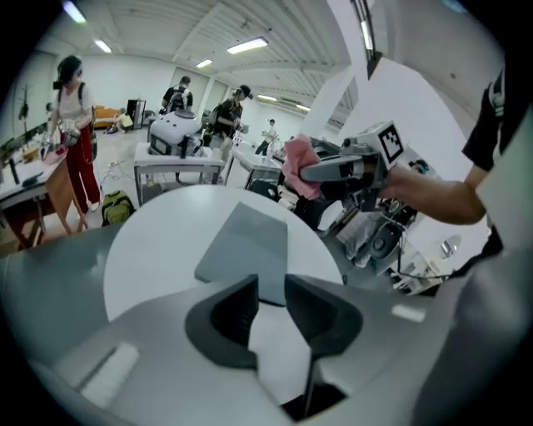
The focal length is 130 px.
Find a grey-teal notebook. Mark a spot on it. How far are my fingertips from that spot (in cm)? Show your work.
Where the fingertips would meet: at (278, 272), depth ≈ 11.0 cm
Grey-teal notebook: at (246, 245), depth ≈ 25.6 cm
Ahead = object depth - fingertip depth = 25.6 - 11.0 = 14.6 cm
Right of the fingertips ≈ -5.7 cm
Down from the fingertips ≈ 1.3 cm
Distance = √(ahead² + right² + down²) = √(14.6² + (-5.7)² + 1.3²) = 15.7 cm
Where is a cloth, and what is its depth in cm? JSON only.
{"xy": [297, 165], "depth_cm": 18.9}
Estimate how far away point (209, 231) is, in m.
0.26
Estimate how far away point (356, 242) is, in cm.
181.6
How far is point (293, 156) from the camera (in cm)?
17.5
